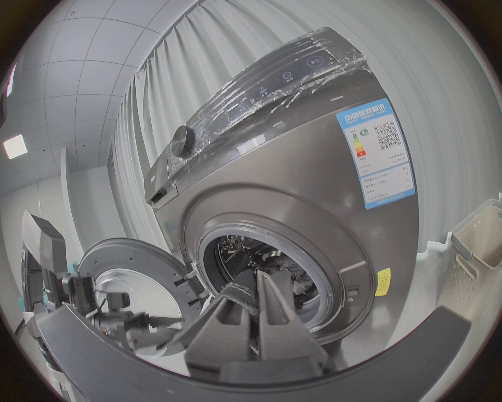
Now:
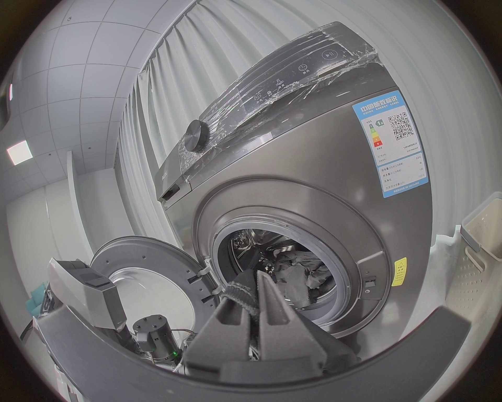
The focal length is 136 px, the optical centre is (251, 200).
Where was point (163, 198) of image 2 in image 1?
[152, 200]
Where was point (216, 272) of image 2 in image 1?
[203, 276]
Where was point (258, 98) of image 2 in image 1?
[242, 106]
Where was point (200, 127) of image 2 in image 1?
[186, 133]
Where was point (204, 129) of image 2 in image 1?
[190, 135]
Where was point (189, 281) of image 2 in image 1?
[175, 284]
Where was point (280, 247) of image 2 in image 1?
[269, 252]
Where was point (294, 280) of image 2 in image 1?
[280, 285]
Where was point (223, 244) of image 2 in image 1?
[209, 249]
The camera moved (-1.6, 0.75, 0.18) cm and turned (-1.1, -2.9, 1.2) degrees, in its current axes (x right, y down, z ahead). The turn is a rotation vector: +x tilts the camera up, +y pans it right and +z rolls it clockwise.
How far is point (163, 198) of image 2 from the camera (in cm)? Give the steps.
In image 1: (152, 200)
Lens distortion: too large to triangulate
Depth: about 37.6 cm
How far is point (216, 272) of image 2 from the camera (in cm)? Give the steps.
In image 1: (203, 276)
Lens distortion: too large to triangulate
Depth: about 35.0 cm
